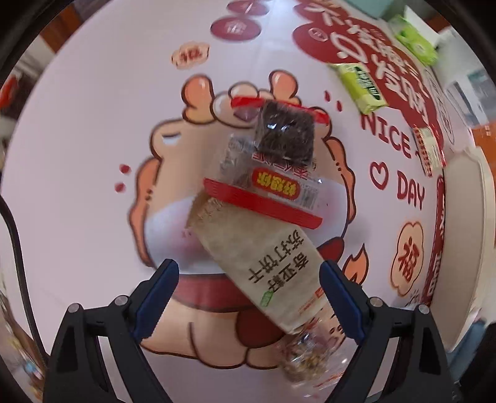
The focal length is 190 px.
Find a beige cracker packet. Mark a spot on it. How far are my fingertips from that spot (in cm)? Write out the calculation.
Where the fingertips would meet: pixel (246, 259), depth ≈ 13.1 cm
Beige cracker packet: pixel (263, 257), depth ≈ 11.8 cm
Ahead = object depth - fingertip depth = 11.8 - 13.1 = -1.3 cm
Right of the fingertips ≈ 1.1 cm
Down from the fingertips ≈ -0.5 cm
Total distance = sqrt(ahead^2 + right^2 + down^2) = sqrt((-1.3)^2 + 1.1^2 + (-0.5)^2) = 1.8 cm
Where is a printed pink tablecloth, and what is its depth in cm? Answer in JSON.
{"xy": [93, 155], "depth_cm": 11.5}
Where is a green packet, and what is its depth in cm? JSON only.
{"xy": [361, 88], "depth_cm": 13.4}
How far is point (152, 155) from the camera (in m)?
0.123
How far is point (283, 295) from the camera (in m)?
0.119
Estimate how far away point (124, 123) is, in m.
0.120
